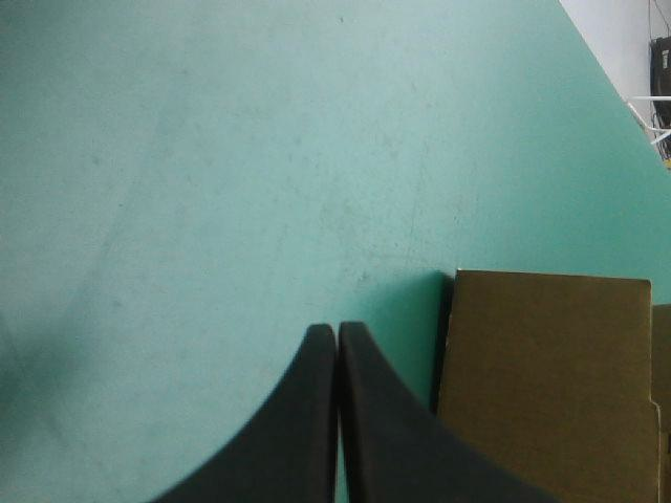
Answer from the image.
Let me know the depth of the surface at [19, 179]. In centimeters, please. I'd say 14.8 cm.
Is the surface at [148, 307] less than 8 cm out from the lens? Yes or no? No
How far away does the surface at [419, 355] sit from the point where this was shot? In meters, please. 0.265 m.
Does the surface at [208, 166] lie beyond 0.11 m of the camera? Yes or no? Yes
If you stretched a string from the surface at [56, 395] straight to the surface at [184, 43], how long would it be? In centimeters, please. It comes to 12.5 cm.
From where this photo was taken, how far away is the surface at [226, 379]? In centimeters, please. 18.5 cm.
